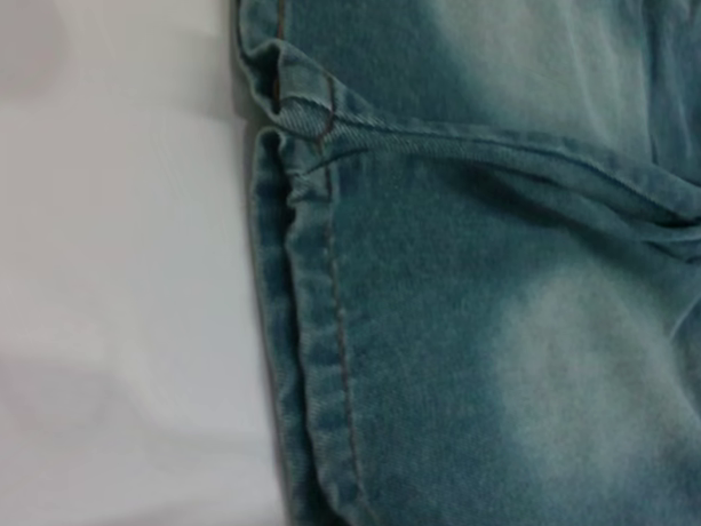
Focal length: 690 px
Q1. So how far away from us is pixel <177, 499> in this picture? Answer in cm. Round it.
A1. 16

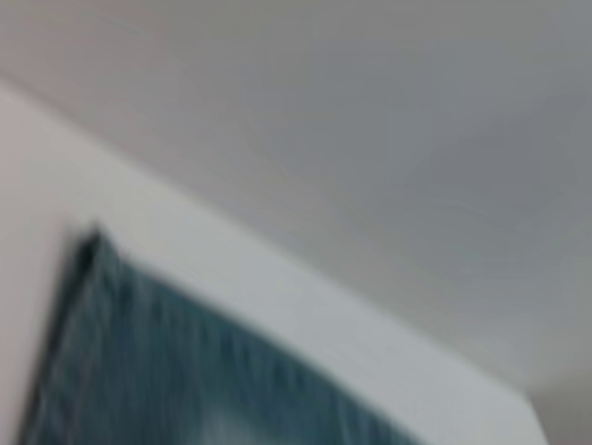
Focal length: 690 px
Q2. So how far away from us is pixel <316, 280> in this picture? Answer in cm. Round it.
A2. 53

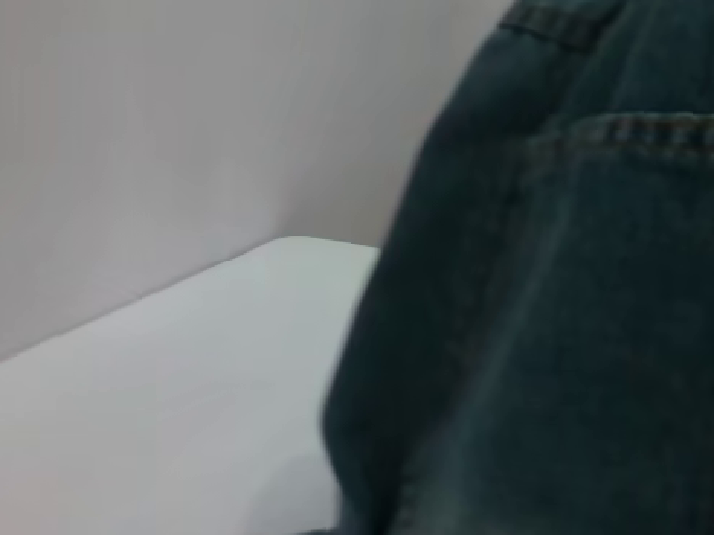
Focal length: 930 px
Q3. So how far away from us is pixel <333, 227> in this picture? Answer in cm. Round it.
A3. 80

